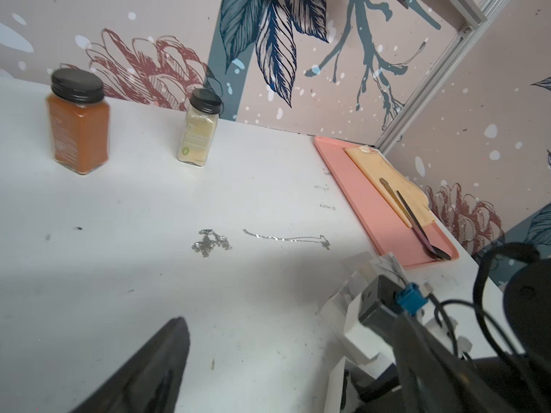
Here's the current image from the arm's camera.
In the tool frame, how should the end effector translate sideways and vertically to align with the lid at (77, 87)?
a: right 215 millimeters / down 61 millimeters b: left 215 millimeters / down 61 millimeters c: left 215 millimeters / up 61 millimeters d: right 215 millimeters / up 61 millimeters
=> c: left 215 millimeters / up 61 millimeters
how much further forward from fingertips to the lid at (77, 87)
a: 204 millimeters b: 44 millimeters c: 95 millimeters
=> a: 204 millimeters
